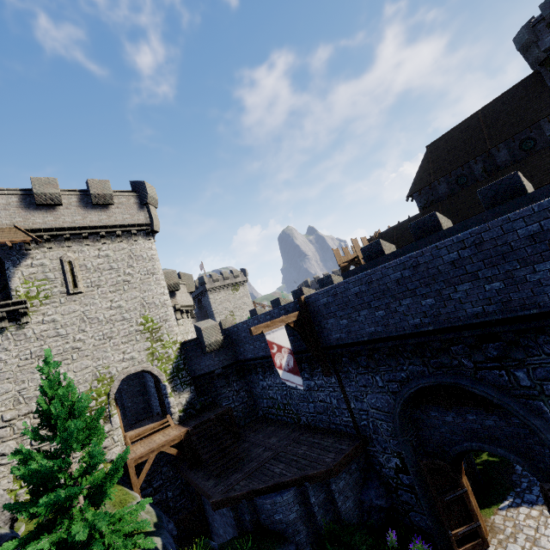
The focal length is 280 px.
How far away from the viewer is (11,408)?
14305 mm

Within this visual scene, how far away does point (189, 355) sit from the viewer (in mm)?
19938

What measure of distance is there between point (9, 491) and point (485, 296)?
21335 mm

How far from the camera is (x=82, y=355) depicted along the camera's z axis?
1662 cm

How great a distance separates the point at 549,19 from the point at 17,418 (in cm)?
4838

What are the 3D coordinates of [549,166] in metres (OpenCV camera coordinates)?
(24.09, -9.54, 24.12)

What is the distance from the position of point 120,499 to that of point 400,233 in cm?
3640

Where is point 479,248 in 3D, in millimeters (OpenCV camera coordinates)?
(5769, -741, 7773)

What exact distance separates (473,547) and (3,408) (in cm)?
2187

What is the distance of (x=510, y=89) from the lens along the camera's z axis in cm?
2920

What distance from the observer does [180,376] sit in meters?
19.2

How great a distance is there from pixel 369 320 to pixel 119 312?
16.0m

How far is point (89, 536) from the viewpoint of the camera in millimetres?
8242

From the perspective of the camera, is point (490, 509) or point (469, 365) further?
point (490, 509)

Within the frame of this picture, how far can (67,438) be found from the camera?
29.5ft

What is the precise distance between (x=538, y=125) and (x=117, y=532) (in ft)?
136

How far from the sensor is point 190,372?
19.8 metres

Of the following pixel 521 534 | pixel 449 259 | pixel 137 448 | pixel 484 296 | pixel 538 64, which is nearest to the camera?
pixel 484 296

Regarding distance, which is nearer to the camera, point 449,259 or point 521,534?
point 449,259

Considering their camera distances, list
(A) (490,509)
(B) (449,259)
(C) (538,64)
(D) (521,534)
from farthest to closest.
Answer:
(C) (538,64)
(A) (490,509)
(D) (521,534)
(B) (449,259)

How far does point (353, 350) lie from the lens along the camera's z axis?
11.9 metres

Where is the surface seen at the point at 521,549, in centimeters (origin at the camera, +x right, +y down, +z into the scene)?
(872, 973, 974)

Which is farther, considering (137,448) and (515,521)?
(137,448)
